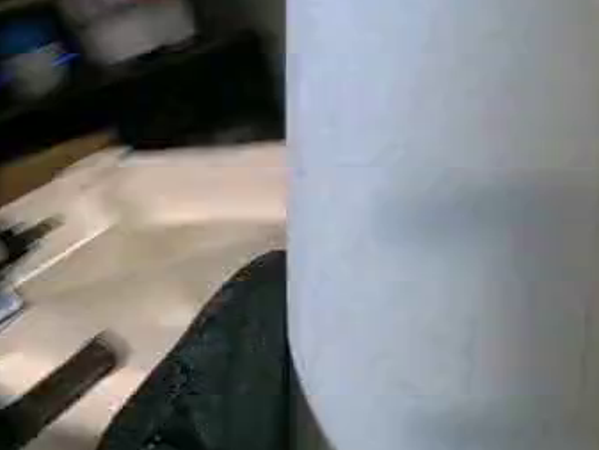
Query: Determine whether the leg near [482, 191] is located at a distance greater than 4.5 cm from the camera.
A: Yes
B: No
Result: A: Yes
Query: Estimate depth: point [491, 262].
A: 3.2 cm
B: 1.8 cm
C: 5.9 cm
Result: C: 5.9 cm
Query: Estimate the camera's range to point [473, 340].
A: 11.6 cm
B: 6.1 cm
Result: B: 6.1 cm
